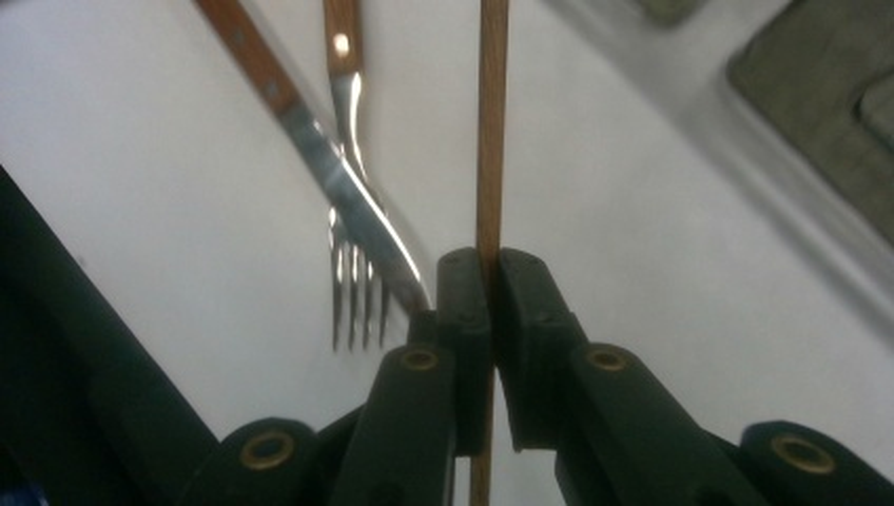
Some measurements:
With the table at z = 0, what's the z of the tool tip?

To bring its tips level with the table, the hand must descend 2.5 in.

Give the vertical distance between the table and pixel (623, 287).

Relative to the table, the height of pixel (623, 287) is 0.0 in.

